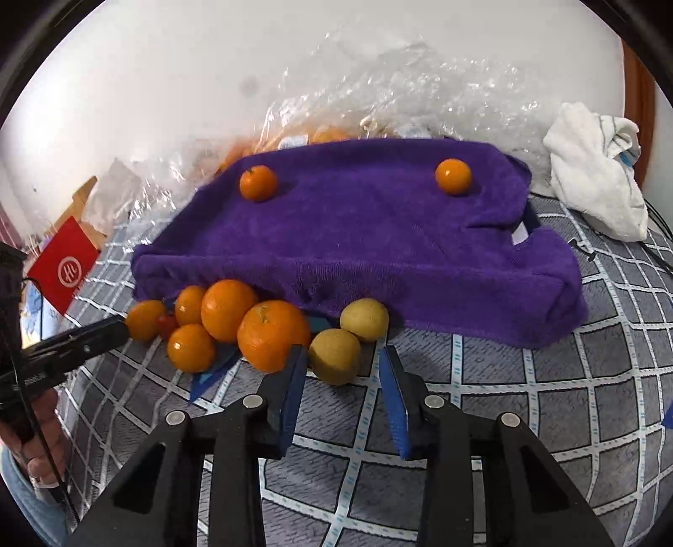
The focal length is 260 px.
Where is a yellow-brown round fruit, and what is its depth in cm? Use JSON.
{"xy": [335, 348], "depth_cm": 11.8}
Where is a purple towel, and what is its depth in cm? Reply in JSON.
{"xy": [358, 221], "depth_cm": 21.1}
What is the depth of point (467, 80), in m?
0.239
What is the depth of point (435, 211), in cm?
20.2
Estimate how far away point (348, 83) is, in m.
0.306
